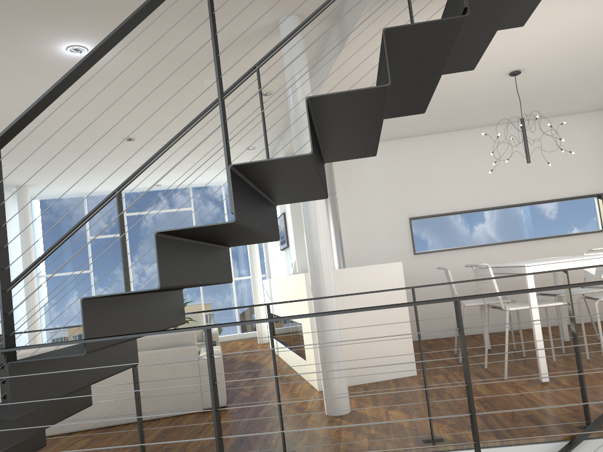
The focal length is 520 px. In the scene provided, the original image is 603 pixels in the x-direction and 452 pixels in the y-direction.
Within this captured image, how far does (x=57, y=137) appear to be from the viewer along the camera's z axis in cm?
494

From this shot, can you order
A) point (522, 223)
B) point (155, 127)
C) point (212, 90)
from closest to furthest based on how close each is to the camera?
1. point (212, 90)
2. point (155, 127)
3. point (522, 223)

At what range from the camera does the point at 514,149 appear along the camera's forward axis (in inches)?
221

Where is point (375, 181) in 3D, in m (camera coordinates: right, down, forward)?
(0.82, -0.64, 5.74)

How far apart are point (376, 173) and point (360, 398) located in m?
3.00

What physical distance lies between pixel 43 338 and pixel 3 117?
421cm

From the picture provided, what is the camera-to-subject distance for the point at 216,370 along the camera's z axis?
353 centimetres

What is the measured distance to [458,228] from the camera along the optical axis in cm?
571

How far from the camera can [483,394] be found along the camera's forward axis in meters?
3.09

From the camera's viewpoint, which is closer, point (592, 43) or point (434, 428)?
point (434, 428)

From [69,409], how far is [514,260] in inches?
184

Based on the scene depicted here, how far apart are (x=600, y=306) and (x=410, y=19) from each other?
14.3 ft

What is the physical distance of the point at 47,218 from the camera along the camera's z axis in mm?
7676

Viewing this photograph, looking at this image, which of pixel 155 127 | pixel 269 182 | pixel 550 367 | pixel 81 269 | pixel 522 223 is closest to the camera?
pixel 269 182

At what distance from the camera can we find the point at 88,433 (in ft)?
10.8

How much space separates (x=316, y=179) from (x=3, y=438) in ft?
4.74

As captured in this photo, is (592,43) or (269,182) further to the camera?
(592,43)

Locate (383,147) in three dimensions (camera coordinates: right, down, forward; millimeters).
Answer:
(906, -1018, 5759)

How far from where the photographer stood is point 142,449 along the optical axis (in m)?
2.51

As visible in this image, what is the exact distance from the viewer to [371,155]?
237 cm

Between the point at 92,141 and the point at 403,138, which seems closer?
the point at 92,141

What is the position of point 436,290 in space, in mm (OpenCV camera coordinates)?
(1445, 546, 5607)

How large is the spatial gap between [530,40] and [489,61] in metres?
0.34
